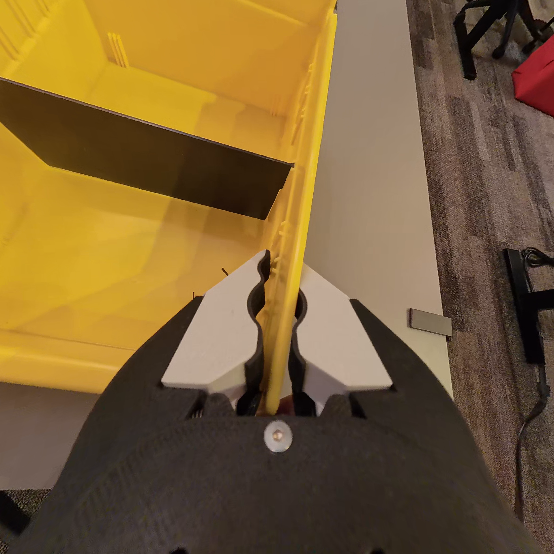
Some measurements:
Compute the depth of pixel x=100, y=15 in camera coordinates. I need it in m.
about 0.197 m
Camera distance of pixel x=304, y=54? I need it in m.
about 0.202 m
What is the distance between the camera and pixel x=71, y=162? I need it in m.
about 0.179 m
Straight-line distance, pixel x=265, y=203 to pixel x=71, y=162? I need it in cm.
about 15.2 cm
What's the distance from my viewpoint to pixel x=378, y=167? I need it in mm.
about 267 mm
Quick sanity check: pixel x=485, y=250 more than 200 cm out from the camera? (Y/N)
N
